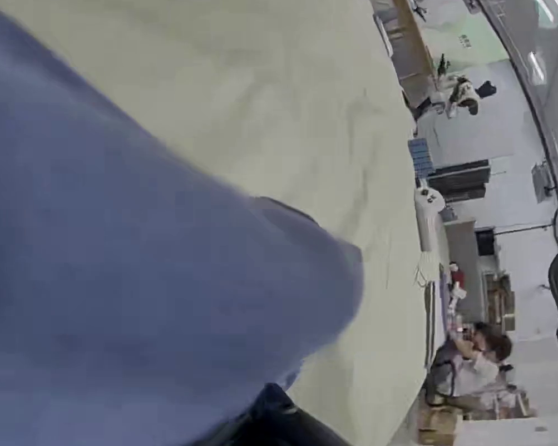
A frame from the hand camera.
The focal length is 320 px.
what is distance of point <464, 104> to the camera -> 338 cm
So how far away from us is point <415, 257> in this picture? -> 50 cm
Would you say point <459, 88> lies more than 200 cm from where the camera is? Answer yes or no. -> Yes
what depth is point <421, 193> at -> 59 cm
